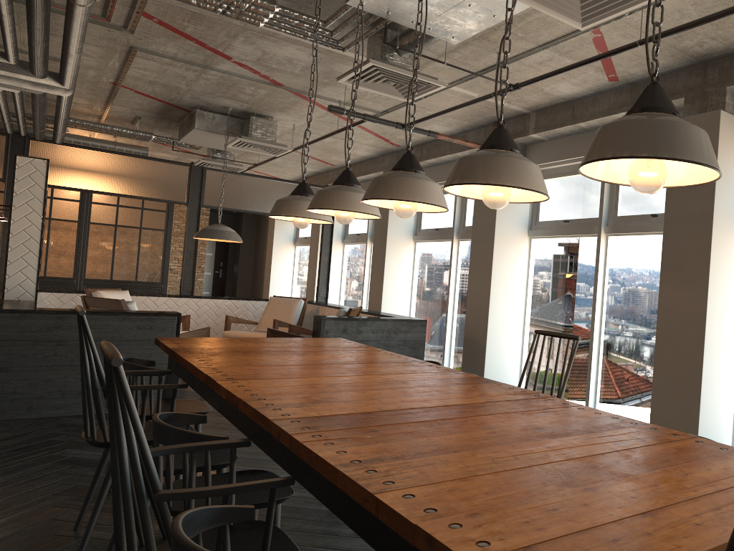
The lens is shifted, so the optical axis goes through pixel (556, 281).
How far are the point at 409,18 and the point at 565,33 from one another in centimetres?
116

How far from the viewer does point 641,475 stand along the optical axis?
60.0 inches

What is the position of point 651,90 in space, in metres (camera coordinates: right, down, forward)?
(0.24, -0.48, 1.49)

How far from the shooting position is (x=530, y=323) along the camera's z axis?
680 cm

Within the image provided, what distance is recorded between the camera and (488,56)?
15.8 ft

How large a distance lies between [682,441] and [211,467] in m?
1.83

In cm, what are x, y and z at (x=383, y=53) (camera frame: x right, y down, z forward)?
(-125, -164, 429)

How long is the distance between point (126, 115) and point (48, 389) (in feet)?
15.0

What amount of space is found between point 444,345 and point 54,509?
517cm

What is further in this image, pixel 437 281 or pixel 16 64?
pixel 437 281

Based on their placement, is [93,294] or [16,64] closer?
[16,64]

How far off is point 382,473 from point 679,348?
11.2ft

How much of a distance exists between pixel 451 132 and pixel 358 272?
13.9 feet

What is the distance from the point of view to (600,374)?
5.91m

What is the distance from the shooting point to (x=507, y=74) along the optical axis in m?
2.03

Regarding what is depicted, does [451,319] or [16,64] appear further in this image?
[451,319]

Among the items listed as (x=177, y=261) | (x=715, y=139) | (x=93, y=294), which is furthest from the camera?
(x=177, y=261)

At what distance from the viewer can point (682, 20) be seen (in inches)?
156

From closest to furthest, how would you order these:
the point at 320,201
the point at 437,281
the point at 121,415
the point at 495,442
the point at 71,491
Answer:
the point at 121,415, the point at 495,442, the point at 320,201, the point at 71,491, the point at 437,281

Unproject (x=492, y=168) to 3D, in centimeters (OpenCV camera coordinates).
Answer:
(-20, -35, 186)

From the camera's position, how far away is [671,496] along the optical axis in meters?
1.38

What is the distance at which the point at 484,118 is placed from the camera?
6.63m

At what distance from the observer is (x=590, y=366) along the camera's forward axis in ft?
19.3
